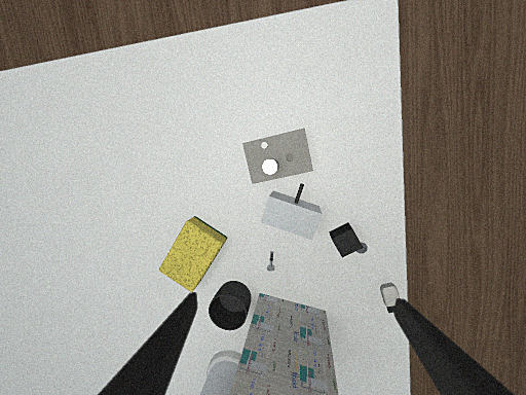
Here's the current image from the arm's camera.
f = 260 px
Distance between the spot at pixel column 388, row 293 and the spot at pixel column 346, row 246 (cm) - 11.6 cm
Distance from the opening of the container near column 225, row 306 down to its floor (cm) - 4.9 cm
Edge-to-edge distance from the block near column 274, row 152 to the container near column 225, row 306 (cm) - 19.0 cm
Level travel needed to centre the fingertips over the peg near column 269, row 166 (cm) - 5.5 cm
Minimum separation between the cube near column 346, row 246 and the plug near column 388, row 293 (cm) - 8.8 cm
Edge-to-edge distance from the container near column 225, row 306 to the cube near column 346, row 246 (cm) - 18.2 cm
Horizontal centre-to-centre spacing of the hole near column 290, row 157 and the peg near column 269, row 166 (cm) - 3.1 cm
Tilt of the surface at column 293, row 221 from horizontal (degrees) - 0°
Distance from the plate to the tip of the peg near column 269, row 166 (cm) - 3.3 cm
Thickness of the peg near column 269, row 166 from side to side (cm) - 2.2 cm
